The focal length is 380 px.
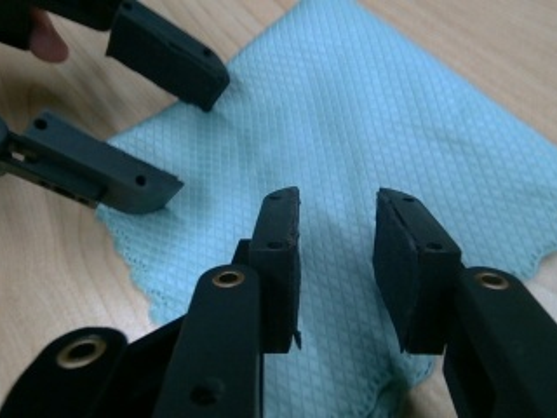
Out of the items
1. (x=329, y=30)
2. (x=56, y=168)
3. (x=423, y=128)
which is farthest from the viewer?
(x=329, y=30)

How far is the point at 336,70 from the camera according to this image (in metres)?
0.143

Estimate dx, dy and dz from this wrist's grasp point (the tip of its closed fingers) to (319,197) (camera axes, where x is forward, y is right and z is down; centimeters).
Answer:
(1.3, -0.4, -1.0)

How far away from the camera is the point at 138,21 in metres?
0.124

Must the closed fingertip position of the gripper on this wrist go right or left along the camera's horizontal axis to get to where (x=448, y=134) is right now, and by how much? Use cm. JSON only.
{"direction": "right", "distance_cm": 4.0}

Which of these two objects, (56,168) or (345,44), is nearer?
(56,168)

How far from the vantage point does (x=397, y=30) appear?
0.156m

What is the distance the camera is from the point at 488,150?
11.7 cm

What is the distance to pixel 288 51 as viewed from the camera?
0.486ft

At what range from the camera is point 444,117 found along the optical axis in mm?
126

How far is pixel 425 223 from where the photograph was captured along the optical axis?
7.5 cm

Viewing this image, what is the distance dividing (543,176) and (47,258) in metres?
0.164

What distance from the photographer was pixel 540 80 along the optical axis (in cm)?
13.0

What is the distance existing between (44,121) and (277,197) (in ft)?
0.207

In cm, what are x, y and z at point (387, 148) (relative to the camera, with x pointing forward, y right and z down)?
(12.8, 3.8, -2.1)

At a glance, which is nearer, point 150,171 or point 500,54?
point 150,171

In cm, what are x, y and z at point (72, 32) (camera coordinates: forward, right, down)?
(19.8, -10.4, -8.9)

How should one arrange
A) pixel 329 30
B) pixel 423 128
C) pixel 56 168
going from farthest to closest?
pixel 329 30
pixel 423 128
pixel 56 168

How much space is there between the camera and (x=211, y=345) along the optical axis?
53 mm

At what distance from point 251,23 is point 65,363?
16.3 centimetres

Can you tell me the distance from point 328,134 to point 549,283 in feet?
0.271

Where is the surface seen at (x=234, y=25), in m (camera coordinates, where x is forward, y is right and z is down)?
(0.178, -0.020, -0.086)

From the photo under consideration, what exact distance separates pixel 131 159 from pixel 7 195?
0.076m

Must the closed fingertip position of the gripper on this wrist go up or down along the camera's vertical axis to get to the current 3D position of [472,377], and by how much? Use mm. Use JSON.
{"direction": "down", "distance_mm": 20}

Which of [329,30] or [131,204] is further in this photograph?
[329,30]

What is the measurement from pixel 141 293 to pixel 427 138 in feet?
0.349

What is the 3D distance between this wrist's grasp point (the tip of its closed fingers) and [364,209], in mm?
14
